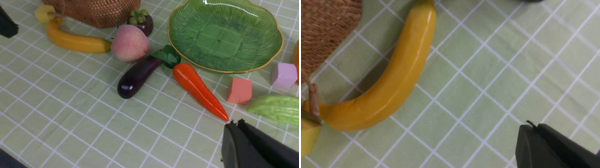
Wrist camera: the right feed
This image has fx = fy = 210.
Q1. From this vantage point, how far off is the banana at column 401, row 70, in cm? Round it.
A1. 21cm.

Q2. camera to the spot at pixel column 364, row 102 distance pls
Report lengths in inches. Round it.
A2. It's 8in away.

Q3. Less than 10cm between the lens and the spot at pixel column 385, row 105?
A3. no

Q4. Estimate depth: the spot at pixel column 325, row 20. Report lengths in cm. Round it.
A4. Roughly 20cm from the viewpoint.

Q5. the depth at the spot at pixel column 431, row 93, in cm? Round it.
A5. 25cm.

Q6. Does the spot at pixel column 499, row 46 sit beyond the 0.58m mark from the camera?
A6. no

